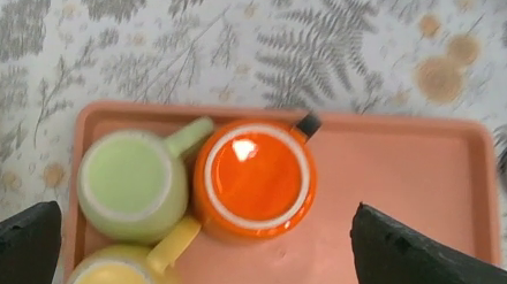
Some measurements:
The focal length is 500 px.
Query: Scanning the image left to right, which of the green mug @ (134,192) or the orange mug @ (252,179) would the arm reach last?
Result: the orange mug
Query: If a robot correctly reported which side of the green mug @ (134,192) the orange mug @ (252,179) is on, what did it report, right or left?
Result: right
